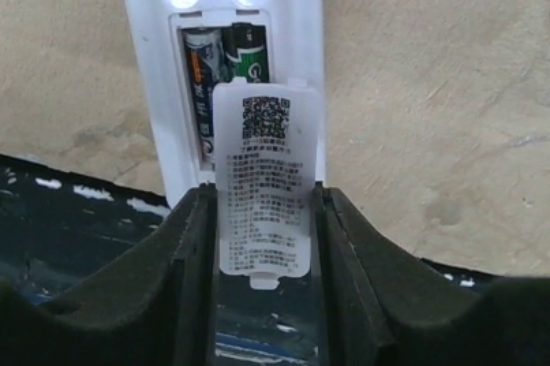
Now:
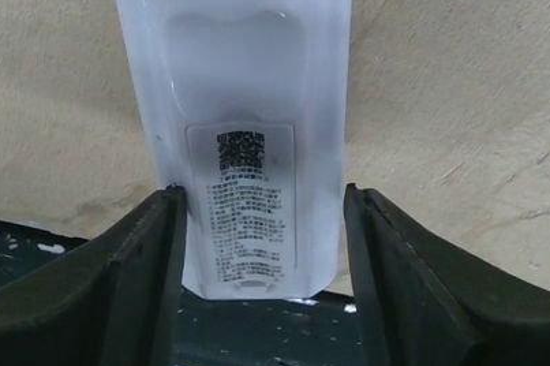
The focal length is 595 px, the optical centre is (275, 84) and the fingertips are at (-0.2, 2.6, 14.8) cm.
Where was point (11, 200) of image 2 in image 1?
[10, 129]
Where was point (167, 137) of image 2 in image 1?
[152, 37]
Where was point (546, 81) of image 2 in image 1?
out of view
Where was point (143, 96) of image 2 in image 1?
out of view
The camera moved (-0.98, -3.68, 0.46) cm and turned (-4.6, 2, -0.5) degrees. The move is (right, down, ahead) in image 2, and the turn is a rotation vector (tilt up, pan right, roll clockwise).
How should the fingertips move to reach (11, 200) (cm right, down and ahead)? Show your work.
Match in image 1: (10, 129)
Lens distortion: small
Corrected for the turn = (10, 129) rotated by (4.6, -2, 0.5) degrees = (-15, 79)
Parallax in y = 79 - 200 = -121 px
Pixels from centre = 79 - 84 = -5 px
Depth = (focal length * move down - pixels from centre * move ahead) / parallax = (595 * (-3.68) - (-5) * 0.46) / (-121) = (-2189.6 - (-2.3)) / (-121) = -2187.3 / (-121) = 18.1 cm
Right of the camera = (x - centre x) * depth / focal length = (11 - 275) * 18.1 / 595 = -8.0 cm
Down from the camera = (y - centre y) * depth / focal length = (200 - 84) * 18.1 / 595 = 3.5 cm
From the fingertips = (right, down, depth) - fingertips = (-8.0, 3.5, 18.1) - (-0.2, 2.6, 14.8) = (-7.8, 0.9, 3.3) cm
Between the fingers? no
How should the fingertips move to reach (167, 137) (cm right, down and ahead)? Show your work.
Match in image 1: (152, 37)
Lens distortion: small
Corrected for the turn = (152, 37) rotated by (4.6, -2, 0.5) degrees = (129, -13)
Parallax in y = -13 - 137 = -150 px
Pixels from centre = -13 - 84 = -97 px
Depth = (focal length * move down - pixels from centre * move ahead) / parallax = (595 * (-3.68) - (-97) * 0.46) / (-150) = (-2189.6 - (-44.62)) / (-150) = -2144.98 / (-150) = 14.3 cm
Right of the camera = (x - centre x) * depth / focal length = (167 - 275) * 14.3 / 595 = -2.6 cm
Down from the camera = (y - centre y) * depth / focal length = (137 - 84) * 14.3 / 595 = 1.3 cm
From the fingertips = (right, down, depth) - fingertips = (-2.6, 1.3, 14.3) - (-0.2, 2.6, 14.8) = (-2.4, -1.3, -0.5) cm
Between the fingers? maybe
